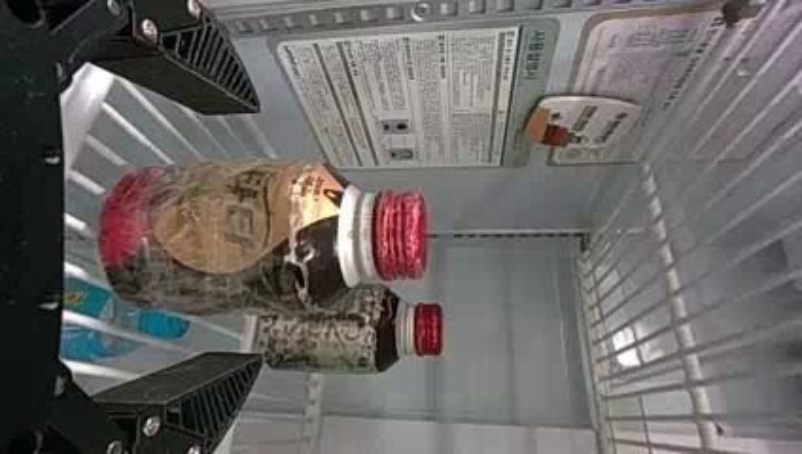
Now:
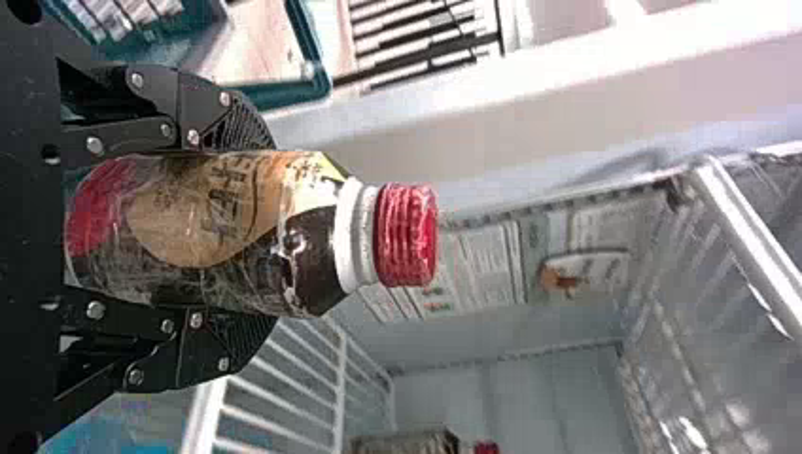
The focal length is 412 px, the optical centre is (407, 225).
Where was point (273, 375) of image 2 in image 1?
hidden
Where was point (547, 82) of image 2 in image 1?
out of view
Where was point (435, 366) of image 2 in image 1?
hidden
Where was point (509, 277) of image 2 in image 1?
[490, 120]
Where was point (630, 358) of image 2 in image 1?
[594, 254]
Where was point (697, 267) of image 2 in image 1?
[734, 107]
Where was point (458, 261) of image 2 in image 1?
[433, 78]
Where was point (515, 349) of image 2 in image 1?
[475, 226]
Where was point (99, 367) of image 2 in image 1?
on the gripper
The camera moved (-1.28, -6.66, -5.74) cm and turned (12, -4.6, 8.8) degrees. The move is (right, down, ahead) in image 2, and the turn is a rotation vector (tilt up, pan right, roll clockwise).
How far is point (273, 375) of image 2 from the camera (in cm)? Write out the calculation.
Same point in image 1: hidden, so can't triangulate
Depth by eye ≈ 28.0 cm
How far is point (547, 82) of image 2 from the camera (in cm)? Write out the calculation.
Same point in image 1: out of view, so can't triangulate
Depth by eye ≈ 21.7 cm
